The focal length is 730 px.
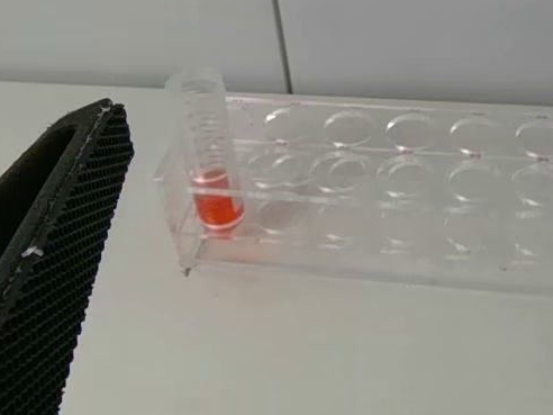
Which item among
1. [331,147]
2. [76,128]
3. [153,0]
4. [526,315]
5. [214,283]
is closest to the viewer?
[76,128]

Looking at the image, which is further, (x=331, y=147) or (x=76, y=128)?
(x=331, y=147)

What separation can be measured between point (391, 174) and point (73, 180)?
37.9 cm

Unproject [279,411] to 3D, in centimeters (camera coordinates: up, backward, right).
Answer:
(-10.3, -38.4, 0.3)

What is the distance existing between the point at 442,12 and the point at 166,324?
27.6 cm

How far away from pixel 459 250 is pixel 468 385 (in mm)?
81

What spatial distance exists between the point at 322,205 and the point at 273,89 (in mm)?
157

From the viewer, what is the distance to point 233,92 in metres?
0.572

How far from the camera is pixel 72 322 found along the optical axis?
105 mm

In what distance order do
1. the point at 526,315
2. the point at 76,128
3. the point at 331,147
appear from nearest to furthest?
the point at 76,128 < the point at 526,315 < the point at 331,147

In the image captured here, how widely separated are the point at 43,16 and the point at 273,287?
0.303 meters

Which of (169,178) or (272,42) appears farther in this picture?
(272,42)

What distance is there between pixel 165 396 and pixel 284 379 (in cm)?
6.3

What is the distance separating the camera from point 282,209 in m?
0.459

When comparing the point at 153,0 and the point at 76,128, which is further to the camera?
the point at 153,0

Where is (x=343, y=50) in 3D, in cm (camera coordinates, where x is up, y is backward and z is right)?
(11.8, -53.9, 5.1)

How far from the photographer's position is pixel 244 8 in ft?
1.750

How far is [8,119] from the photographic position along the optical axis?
0.595 m

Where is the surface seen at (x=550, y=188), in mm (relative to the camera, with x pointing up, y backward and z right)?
(12, -444, 171)

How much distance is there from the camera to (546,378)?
371 millimetres

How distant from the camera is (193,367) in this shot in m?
0.410

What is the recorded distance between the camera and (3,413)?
0.086m

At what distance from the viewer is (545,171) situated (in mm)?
454
